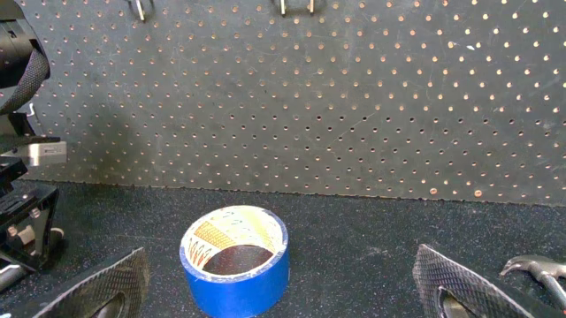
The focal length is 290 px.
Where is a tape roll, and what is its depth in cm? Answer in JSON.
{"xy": [234, 242], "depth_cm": 30.2}
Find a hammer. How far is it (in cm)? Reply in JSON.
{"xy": [545, 269], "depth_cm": 25.2}
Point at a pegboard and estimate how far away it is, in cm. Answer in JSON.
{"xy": [384, 98], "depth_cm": 31.4}
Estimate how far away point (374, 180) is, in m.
0.36
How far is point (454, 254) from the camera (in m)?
0.28
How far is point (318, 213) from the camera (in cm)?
34.7
